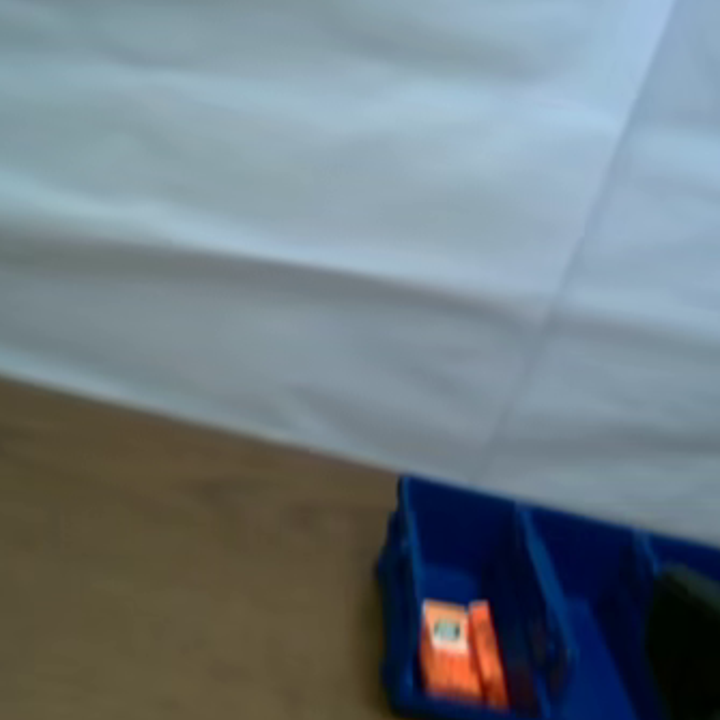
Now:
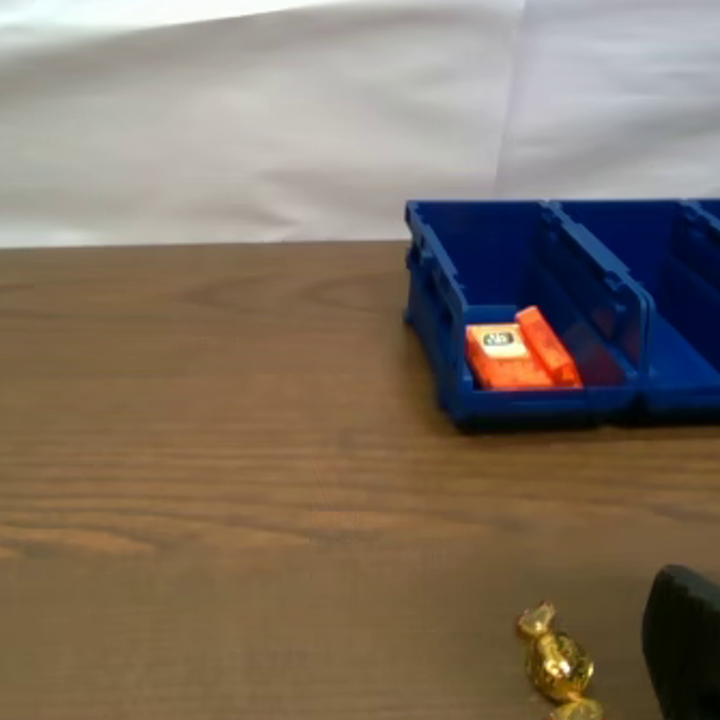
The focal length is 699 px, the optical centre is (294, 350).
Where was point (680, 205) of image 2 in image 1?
[632, 536]
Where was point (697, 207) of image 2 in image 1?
[646, 543]
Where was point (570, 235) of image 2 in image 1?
[529, 554]
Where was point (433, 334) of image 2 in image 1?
[393, 610]
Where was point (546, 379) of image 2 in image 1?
[477, 687]
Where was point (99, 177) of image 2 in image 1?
[146, 352]
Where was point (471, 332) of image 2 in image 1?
[426, 615]
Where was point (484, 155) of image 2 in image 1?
[482, 424]
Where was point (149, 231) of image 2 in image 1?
[175, 405]
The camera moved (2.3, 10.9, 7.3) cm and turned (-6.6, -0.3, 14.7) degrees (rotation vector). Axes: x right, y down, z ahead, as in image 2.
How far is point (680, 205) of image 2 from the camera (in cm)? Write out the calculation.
In image 1: (632, 536)
Lens distortion: small
Without the rotation = (632, 536) rotated by (6.6, 0.3, -14.7) degrees = (656, 363)
Disparity in y = 363 - 205 = 158 px
Pixels from centre = 363 - 350 = 13 px
Depth = (focal length × move down - pixels from centre × move ahead) / disparity = (699 × 10.9 - 13 × 7.3) / 158 = (7619.1 - 94.9) / 158 = 7524.2 / 158 = 47.6 cm
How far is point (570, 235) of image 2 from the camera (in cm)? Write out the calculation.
In image 1: (529, 554)
Lens distortion: small
Without the rotation = (529, 554) rotated by (6.6, 0.3, -14.7) degrees = (561, 406)
Disparity in y = 406 - 235 = 171 px
Pixels from centre = 406 - 350 = 56 px
Depth = (focal length × move down - pixels from centre × move ahead) / disparity = (699 × 10.9 - 56 × 7.3) / 171 = (7619.1 - 408.8) / 171 = 7210.3 / 171 = 42.2 cm
